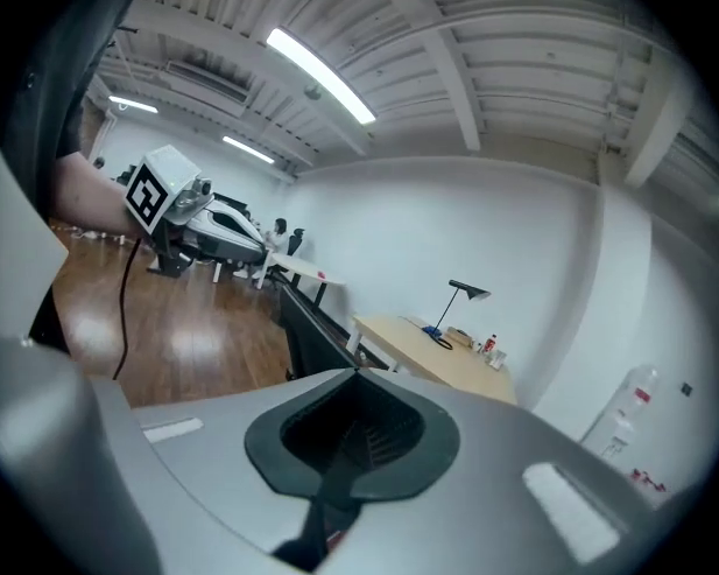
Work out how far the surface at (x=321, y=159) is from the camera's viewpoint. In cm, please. About 334.3 cm.
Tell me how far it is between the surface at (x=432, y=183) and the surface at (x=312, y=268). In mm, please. About 1778 mm.
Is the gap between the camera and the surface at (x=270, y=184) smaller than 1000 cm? Yep.
